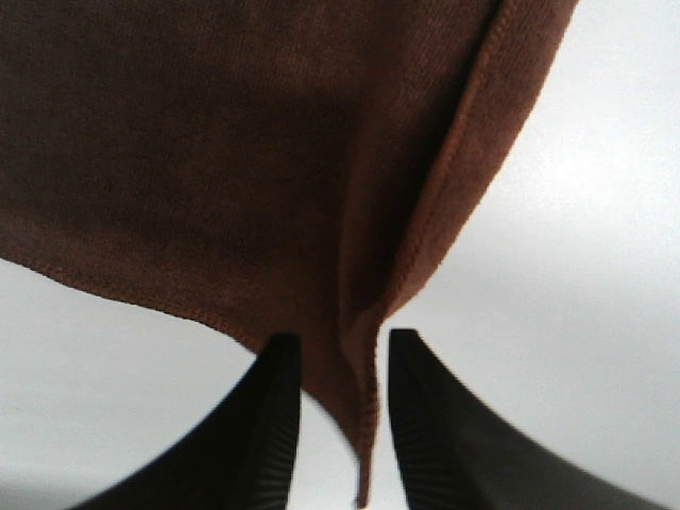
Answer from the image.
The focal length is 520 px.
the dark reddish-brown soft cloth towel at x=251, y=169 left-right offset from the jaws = left by 27 mm
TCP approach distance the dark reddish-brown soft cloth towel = 64 mm
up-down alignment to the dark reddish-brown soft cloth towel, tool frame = up by 31 mm
